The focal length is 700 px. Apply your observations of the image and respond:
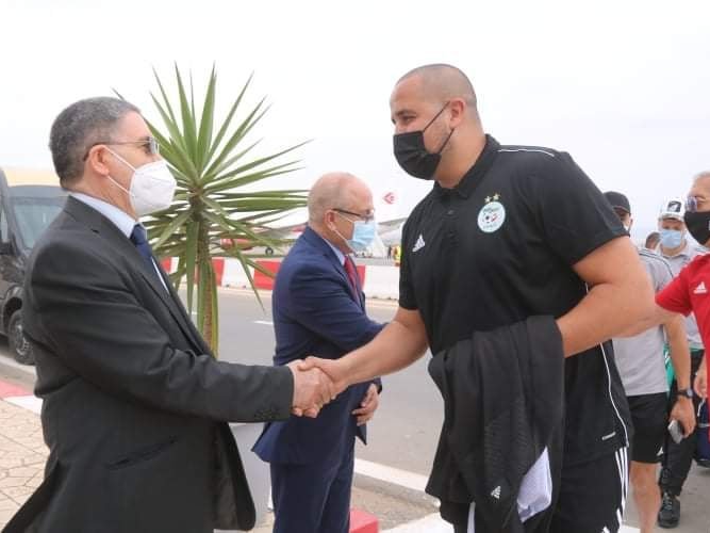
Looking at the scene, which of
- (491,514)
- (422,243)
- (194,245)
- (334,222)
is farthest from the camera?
(194,245)

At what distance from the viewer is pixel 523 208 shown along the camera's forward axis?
1.96 m

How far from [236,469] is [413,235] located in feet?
3.12

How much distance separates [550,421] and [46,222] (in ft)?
28.5

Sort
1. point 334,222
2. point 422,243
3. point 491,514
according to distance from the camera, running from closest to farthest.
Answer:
point 491,514, point 422,243, point 334,222

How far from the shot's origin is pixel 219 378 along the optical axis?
6.74 feet

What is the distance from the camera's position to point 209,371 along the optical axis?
205cm

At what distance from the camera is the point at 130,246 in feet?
6.97

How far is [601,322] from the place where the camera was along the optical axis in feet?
6.20

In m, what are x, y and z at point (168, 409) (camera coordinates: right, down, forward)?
(-0.52, 0.40, 1.97)

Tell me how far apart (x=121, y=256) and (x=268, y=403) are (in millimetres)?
617

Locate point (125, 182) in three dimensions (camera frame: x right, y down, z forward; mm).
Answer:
(-733, -267, 2240)

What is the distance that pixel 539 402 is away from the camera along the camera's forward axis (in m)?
1.85

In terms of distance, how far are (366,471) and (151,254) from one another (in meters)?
3.23

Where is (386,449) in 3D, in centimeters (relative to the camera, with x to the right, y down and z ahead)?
(26, 151, 585)

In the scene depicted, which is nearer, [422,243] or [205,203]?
[422,243]

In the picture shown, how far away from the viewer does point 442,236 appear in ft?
6.83

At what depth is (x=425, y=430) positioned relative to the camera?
640cm

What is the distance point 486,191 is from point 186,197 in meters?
2.47

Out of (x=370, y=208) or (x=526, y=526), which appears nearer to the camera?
(x=526, y=526)

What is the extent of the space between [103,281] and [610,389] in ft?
4.89

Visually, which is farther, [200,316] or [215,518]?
[200,316]

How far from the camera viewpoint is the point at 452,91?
2152 mm
